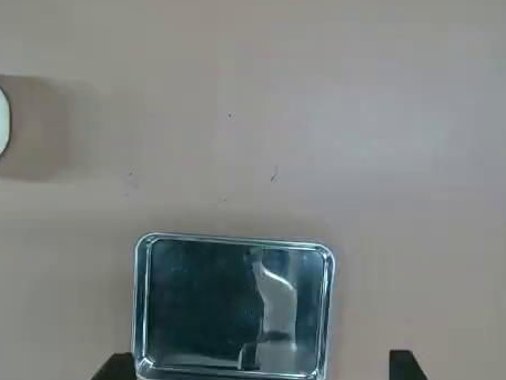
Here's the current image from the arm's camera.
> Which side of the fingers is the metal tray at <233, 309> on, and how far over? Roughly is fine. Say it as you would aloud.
left sixty-nine millimetres
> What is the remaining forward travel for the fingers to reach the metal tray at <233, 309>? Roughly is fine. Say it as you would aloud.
four hundred eleven millimetres
